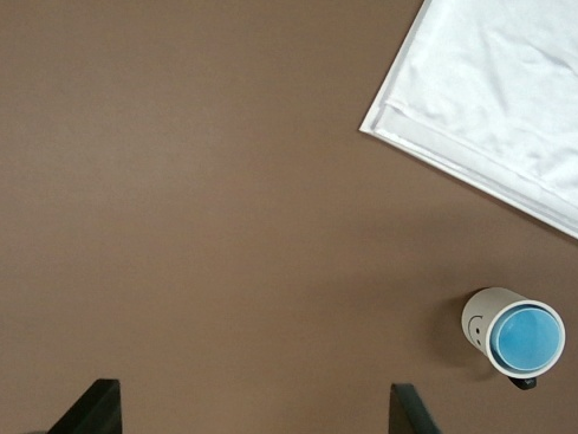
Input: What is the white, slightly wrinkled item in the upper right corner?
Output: It looks like a piece of white cloth, partly out of view.
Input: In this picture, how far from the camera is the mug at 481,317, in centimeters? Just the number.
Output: 56.1
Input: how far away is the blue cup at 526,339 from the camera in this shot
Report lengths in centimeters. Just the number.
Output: 53.2
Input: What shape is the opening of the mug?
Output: The opening of the mug is round.
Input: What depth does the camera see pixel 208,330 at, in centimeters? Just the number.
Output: 60.6
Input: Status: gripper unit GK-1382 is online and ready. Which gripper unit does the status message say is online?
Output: GK-1382
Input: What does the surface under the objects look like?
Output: A plain, smooth brown surface
